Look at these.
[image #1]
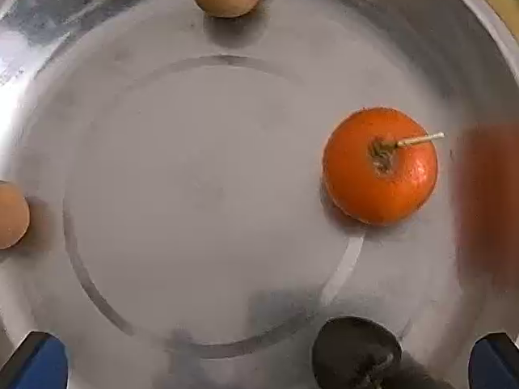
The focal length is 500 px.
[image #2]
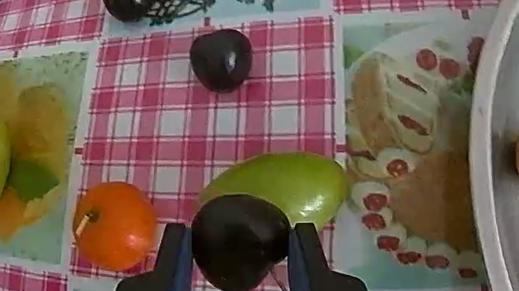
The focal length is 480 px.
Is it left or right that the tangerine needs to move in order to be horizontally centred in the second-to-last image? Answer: left
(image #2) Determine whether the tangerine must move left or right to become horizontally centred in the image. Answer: right
